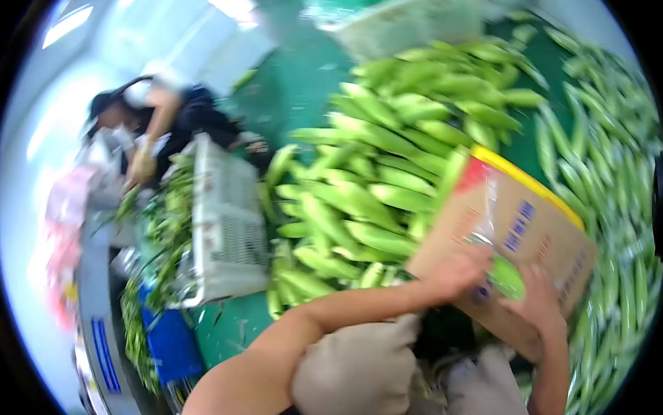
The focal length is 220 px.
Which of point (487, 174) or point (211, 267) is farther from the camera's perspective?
point (211, 267)

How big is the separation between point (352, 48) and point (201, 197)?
0.76 metres

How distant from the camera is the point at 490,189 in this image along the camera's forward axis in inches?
14.73

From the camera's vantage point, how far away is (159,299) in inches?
24.42

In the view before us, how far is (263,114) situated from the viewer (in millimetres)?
1202

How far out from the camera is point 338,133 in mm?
735

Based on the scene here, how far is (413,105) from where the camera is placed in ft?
1.87

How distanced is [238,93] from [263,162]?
2.963ft

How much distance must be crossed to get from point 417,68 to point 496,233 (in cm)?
57.5

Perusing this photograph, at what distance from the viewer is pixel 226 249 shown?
687 mm

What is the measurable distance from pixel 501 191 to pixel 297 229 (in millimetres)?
654

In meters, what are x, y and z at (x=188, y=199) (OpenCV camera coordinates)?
(-0.529, -0.029, 0.693)

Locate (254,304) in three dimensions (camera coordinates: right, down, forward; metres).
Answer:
(-0.348, 0.439, 0.889)

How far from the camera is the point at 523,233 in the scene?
1.079ft

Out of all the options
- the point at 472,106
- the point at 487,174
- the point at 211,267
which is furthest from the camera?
the point at 211,267

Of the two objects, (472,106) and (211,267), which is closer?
(472,106)

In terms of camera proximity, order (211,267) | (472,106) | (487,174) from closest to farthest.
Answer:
(487,174), (472,106), (211,267)

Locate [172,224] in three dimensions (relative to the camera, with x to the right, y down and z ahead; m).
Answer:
(-0.631, 0.067, 0.713)

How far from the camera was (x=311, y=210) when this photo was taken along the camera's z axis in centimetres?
68.3

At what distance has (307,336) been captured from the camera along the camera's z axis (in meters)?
0.28

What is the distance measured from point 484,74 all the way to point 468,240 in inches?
24.12

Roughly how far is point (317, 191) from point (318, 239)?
14.7 centimetres
